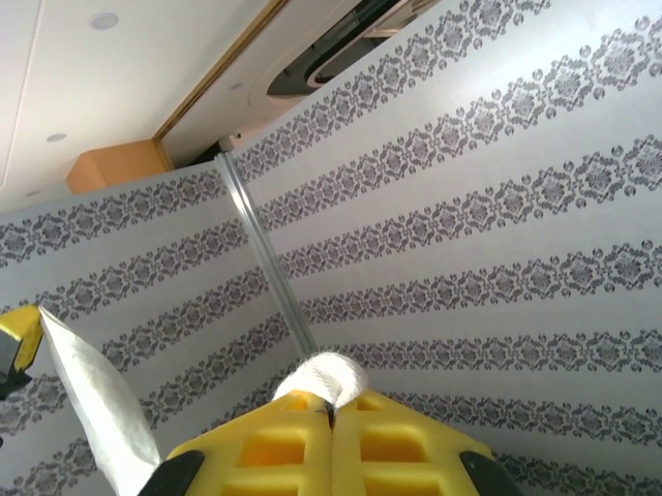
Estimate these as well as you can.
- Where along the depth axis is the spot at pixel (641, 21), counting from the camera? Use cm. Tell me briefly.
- Maybe 46.8 cm.
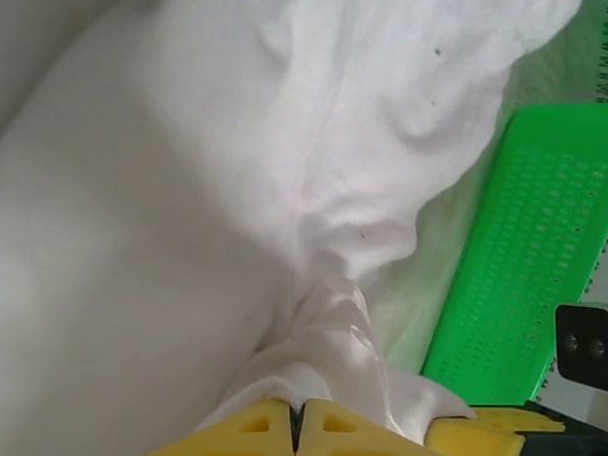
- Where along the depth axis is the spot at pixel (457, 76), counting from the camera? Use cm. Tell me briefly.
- Maybe 22.3 cm.
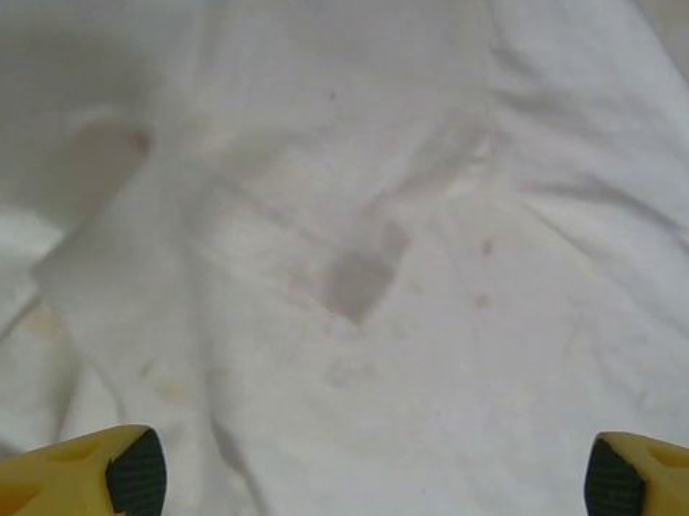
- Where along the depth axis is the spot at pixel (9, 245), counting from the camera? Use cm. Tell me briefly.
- Maybe 16.2 cm.
